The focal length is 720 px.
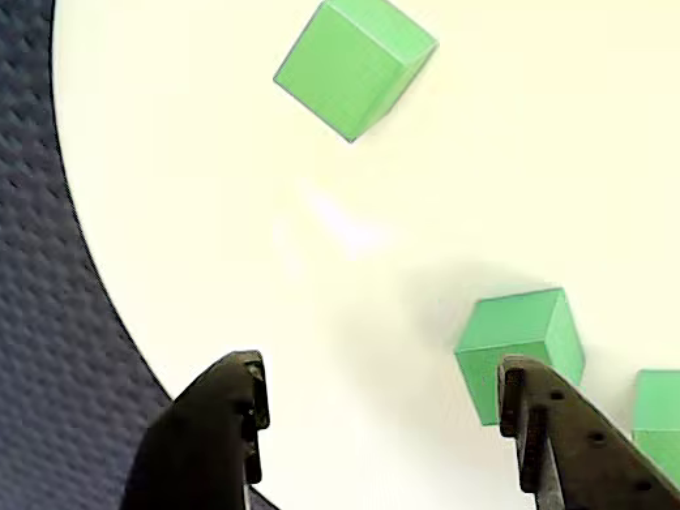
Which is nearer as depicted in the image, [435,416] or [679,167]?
[679,167]

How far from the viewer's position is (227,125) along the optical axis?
18.0cm

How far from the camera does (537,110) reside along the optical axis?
0.150 metres

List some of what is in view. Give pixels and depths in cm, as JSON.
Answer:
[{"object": "cube", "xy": [520, 337], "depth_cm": 15.3}]

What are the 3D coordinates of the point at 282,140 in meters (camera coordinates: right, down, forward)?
(-0.015, -0.029, 0.179)

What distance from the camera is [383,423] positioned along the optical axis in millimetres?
203

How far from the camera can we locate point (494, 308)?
0.559ft

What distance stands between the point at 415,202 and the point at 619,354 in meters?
0.064

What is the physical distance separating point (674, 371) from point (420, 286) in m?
0.069

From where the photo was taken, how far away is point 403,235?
0.588ft

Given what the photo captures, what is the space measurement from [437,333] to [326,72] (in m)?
0.082

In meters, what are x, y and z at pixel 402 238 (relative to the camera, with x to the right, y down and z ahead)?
(0.016, -0.004, 0.180)

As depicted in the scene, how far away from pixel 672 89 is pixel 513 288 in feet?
0.209

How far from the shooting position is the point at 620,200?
15.0cm

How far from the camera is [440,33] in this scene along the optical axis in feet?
0.489

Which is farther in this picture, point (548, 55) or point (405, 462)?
point (405, 462)

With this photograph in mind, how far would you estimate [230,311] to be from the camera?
0.208m
